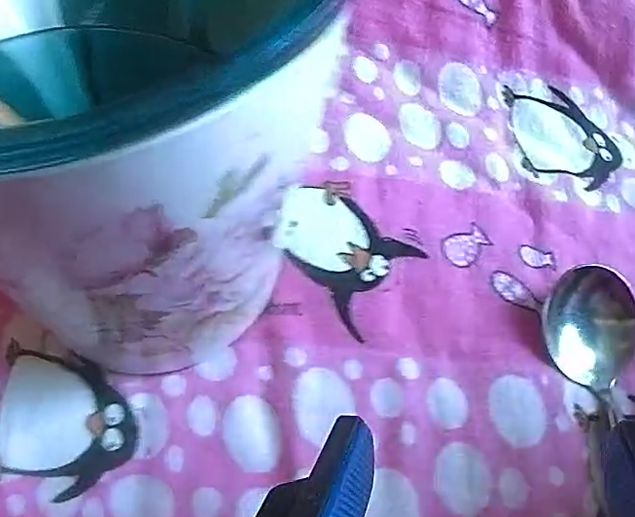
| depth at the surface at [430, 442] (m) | 0.172 |
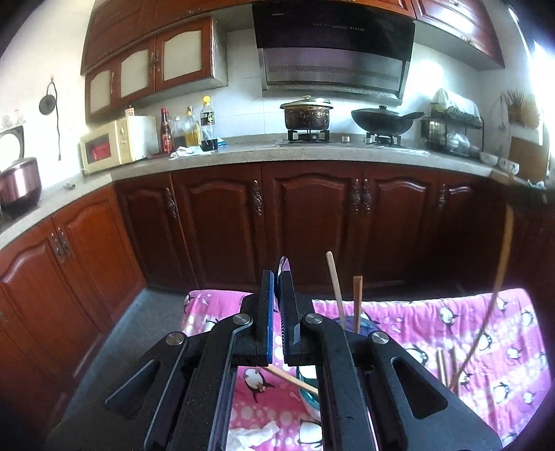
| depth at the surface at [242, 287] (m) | 1.080 |
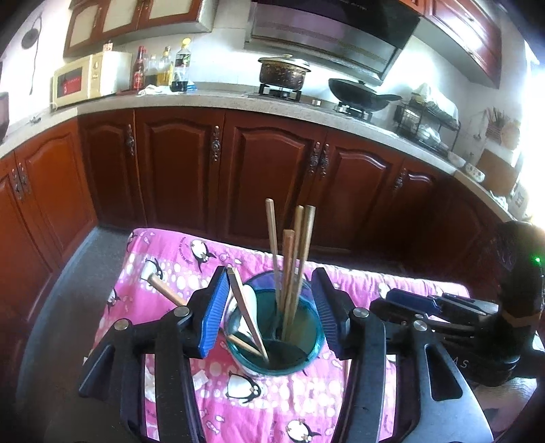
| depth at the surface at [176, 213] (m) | 0.975 |
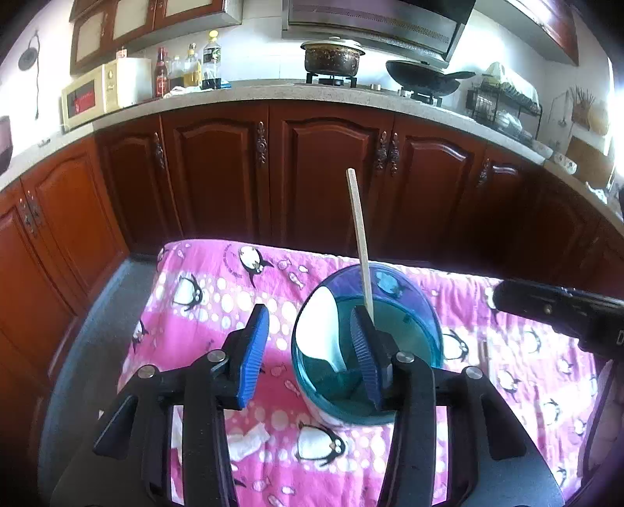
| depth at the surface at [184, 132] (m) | 0.676 |
